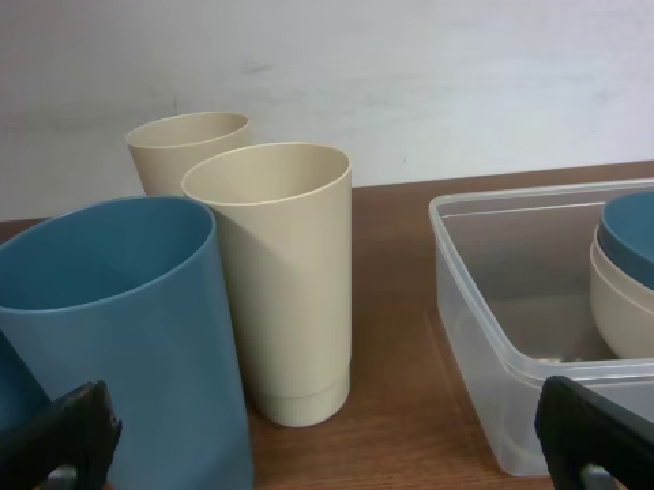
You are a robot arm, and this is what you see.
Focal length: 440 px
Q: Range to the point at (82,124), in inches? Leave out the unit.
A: 23.0
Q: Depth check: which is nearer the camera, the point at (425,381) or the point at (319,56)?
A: point at (425,381)
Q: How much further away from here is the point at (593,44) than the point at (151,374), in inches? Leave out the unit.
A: 15.5
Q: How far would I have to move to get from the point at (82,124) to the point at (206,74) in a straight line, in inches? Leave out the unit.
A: 7.1
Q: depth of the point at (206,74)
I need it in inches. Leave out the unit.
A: 22.3
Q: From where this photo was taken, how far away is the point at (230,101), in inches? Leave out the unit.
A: 23.0
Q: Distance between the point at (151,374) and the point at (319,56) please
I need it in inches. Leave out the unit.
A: 19.2
